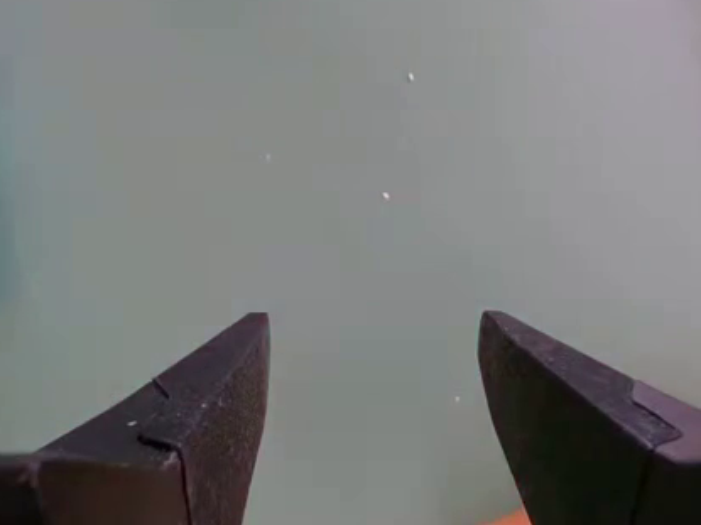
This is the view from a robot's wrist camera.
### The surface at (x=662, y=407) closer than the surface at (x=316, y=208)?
yes

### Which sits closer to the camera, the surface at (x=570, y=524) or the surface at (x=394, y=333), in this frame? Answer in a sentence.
That's the surface at (x=570, y=524).

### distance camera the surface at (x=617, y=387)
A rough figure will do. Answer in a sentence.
The camera is 0.08 m from the surface at (x=617, y=387).

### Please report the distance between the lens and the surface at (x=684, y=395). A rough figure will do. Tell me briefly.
Close to 0.30 m.

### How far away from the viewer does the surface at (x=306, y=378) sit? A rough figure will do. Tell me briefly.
Approximately 0.30 m.

